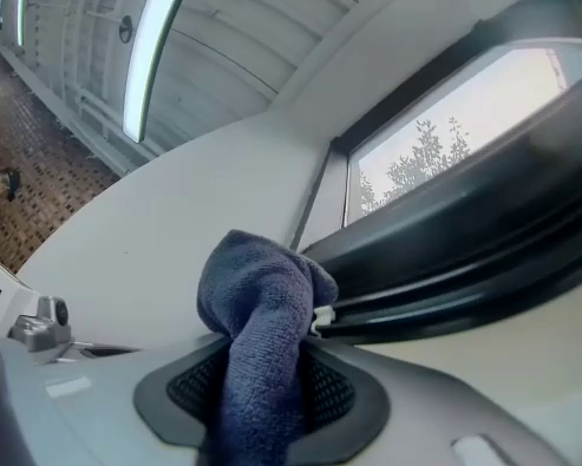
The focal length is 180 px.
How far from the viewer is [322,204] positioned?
16.71 inches

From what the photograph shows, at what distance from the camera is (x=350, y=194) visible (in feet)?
1.835

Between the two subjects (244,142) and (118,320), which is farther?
(244,142)

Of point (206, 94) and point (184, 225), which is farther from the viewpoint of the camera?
point (206, 94)

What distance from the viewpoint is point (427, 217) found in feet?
0.369

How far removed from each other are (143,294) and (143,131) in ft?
4.710

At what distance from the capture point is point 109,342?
0.345 ft

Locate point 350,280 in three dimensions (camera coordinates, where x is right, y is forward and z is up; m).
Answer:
(0.054, 0.157, -0.042)

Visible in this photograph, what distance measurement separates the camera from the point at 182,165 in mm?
262

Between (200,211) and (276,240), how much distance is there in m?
0.144

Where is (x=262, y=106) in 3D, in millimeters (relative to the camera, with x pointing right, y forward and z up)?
(-164, 1080, 856)

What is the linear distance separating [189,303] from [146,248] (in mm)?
88

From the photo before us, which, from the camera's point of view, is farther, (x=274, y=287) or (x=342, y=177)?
(x=342, y=177)

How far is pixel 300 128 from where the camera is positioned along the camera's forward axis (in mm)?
734

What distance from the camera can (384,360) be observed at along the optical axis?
6.6 cm

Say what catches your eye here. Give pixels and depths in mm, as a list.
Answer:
- dark blue terry cloth [253, 294]: 91 mm

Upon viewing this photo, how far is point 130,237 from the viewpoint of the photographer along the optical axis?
0.166 metres

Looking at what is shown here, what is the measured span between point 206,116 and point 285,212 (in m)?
1.361
